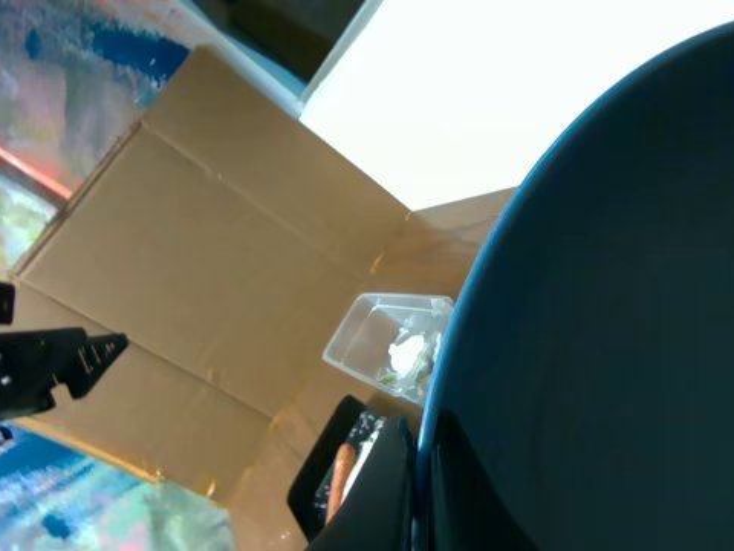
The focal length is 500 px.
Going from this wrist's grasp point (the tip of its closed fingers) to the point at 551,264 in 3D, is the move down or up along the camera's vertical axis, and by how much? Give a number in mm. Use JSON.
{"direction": "up", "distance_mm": 37}

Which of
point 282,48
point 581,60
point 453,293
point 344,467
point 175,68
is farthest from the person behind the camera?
point 175,68

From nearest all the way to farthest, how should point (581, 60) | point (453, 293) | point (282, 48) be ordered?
point (581, 60) < point (453, 293) < point (282, 48)

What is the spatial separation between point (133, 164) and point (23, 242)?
0.820 ft

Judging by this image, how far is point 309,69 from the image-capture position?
952 mm

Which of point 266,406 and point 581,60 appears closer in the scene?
point 581,60

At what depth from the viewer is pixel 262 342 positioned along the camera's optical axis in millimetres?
1130

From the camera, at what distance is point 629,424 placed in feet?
0.427

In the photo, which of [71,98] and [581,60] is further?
[71,98]

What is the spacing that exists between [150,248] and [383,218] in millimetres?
519

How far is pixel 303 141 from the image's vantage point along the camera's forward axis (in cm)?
114.6

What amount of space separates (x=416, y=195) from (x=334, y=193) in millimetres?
195

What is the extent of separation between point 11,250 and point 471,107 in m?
0.895

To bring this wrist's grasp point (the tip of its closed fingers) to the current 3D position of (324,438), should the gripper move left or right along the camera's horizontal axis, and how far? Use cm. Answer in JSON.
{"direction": "left", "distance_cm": 7.2}

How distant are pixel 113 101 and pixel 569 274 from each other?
3.664 feet

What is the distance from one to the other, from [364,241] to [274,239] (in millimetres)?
216

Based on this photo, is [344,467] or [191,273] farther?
[191,273]

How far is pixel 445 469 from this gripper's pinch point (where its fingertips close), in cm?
2.3

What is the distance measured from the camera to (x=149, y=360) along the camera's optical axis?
3.455ft

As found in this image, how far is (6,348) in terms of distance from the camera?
0.439m

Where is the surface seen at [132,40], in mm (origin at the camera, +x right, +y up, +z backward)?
(-467, 470, -1027)

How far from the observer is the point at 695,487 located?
0.133 meters

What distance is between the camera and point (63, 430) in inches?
39.76

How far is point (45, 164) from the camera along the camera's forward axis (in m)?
0.999

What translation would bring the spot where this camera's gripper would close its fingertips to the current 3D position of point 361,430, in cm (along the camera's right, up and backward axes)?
(-1.5, -20.9, -68.8)

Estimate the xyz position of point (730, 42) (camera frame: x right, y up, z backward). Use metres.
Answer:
(0.082, 0.052, -0.104)

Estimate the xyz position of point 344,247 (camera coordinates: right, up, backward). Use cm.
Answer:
(-5.0, 6.7, -119.4)
